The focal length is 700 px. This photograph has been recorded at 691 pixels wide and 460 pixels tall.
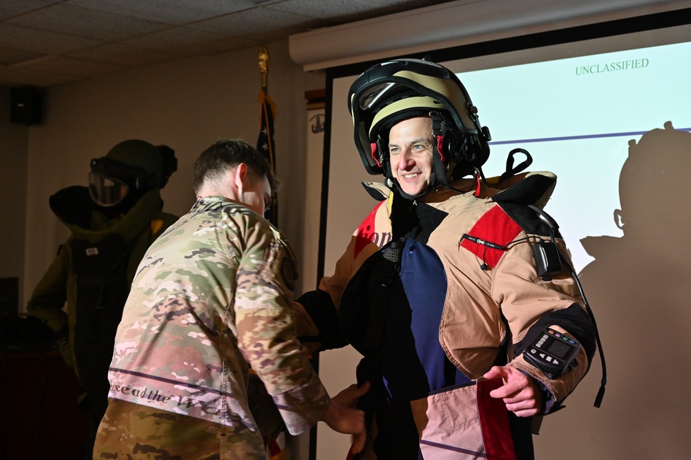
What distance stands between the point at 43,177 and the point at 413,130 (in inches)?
193

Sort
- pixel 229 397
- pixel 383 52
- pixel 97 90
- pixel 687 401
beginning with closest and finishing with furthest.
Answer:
pixel 229 397
pixel 687 401
pixel 383 52
pixel 97 90

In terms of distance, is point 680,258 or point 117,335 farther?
point 680,258

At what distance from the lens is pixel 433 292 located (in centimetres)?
175

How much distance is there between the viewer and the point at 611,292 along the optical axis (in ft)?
8.99

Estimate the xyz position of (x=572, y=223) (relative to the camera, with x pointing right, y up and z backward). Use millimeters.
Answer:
(931, 26, -2885)

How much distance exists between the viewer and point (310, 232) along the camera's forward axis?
4.04 meters

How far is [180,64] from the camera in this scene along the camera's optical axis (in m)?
4.79

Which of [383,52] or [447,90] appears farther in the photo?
[383,52]

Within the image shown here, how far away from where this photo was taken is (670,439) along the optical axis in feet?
8.44

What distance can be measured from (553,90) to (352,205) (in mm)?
1182

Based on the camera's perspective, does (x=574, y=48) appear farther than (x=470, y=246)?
Yes

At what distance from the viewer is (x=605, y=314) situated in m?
2.76

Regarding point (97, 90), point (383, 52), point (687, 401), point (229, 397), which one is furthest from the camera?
point (97, 90)

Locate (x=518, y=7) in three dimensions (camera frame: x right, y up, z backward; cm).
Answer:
(73, 94, -297)

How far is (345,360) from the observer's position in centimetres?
369

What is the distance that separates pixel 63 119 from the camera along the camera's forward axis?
5.76 metres

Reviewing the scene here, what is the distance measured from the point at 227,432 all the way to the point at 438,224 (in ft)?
2.41

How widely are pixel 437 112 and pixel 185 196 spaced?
124 inches

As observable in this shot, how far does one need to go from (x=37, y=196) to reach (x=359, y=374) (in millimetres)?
4909

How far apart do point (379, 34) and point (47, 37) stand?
215 centimetres

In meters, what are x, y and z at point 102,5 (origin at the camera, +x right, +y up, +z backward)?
(-1.23, 1.14, -3.58)

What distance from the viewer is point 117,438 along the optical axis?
5.52ft
